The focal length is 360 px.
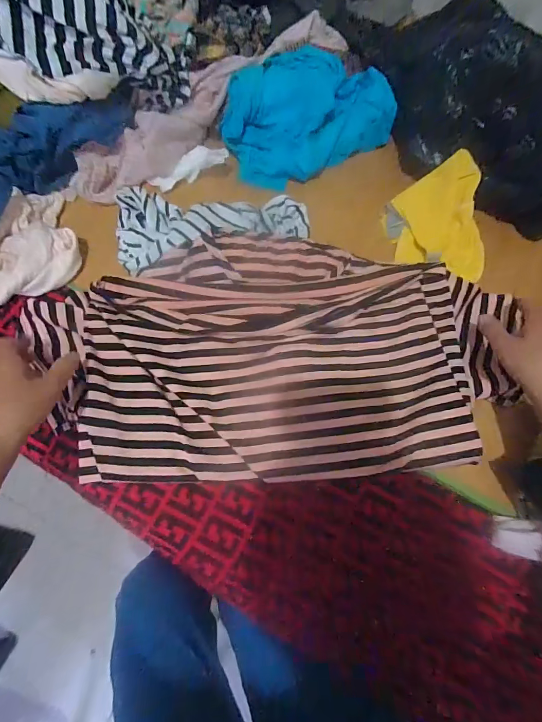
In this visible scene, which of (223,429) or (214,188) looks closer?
(223,429)

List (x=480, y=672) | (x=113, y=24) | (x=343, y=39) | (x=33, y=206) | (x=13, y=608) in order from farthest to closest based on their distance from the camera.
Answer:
(x=13, y=608) > (x=343, y=39) > (x=33, y=206) > (x=113, y=24) > (x=480, y=672)

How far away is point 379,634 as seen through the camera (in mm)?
392

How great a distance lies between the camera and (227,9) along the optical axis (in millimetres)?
495

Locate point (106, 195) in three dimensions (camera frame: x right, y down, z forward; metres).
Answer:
(-0.242, -0.244, 0.524)

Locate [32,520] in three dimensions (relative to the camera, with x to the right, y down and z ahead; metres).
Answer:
(-0.573, 0.383, 0.852)

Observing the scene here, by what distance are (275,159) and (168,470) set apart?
476 mm

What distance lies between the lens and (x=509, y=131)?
0.486 metres

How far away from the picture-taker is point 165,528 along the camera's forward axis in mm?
405

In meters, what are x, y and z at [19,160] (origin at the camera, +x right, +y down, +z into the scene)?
(-0.338, -0.270, 0.478)

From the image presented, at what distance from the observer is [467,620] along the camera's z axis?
1.277 ft

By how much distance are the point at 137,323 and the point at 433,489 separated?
0.400 m

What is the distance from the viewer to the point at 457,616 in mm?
390

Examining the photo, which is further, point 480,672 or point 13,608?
point 13,608

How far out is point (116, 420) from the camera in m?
0.394

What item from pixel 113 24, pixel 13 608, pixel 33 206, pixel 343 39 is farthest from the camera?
pixel 13 608

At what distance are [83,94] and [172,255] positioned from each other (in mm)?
226

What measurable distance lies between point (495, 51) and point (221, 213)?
437 mm

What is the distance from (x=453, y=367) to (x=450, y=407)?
5.5 centimetres

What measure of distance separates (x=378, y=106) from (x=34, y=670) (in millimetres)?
1332

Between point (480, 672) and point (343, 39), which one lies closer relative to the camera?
point (480, 672)

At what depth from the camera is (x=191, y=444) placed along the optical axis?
1.302 feet

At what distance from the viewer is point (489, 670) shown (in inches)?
14.75
